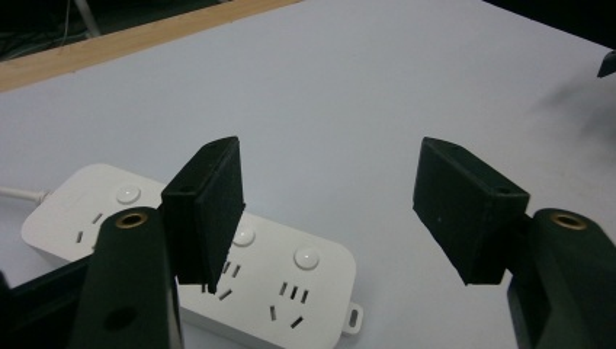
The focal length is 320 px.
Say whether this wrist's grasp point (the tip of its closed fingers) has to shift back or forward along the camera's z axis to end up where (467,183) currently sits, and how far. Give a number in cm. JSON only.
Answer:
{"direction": "back", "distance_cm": 2.9}

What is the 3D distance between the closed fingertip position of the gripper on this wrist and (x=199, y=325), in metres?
0.135

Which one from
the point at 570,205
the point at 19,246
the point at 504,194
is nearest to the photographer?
the point at 504,194

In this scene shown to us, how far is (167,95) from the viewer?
1.080ft

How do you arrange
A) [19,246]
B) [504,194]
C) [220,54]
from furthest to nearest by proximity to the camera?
1. [220,54]
2. [19,246]
3. [504,194]

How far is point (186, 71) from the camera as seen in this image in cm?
35.7

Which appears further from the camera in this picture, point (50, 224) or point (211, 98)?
point (211, 98)

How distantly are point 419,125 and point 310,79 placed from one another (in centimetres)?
13.3

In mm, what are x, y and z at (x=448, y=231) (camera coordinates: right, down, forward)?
(41, 17, 92)

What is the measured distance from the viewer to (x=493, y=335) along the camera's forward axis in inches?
7.89

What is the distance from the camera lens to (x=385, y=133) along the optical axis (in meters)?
0.315

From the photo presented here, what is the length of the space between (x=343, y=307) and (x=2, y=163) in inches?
11.75

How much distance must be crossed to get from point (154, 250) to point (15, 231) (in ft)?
0.788

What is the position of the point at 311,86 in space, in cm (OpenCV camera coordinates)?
(0.4, -9.9, 35.5)

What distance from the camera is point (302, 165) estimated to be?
0.281m

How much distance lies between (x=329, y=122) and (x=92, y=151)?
217 mm

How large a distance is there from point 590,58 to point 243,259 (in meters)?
0.543

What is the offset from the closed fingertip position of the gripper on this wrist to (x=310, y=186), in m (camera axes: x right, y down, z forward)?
(-0.008, 0.008, 0.155)

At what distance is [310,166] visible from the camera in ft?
0.921

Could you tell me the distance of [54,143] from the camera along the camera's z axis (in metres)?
0.277

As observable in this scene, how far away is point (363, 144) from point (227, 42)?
0.232 m

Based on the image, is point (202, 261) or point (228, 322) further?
point (228, 322)

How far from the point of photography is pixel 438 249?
0.778 ft

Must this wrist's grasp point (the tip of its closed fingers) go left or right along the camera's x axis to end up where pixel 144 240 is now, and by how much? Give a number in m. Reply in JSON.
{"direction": "left", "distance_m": 0.044}

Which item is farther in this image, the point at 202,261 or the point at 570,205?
the point at 570,205

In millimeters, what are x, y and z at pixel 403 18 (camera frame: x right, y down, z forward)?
(147, -242, 484)

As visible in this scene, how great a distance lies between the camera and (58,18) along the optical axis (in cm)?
166.8
